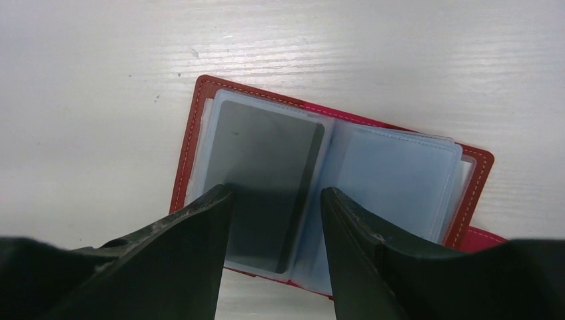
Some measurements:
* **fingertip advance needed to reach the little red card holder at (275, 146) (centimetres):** 1.8
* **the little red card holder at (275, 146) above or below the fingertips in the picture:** above
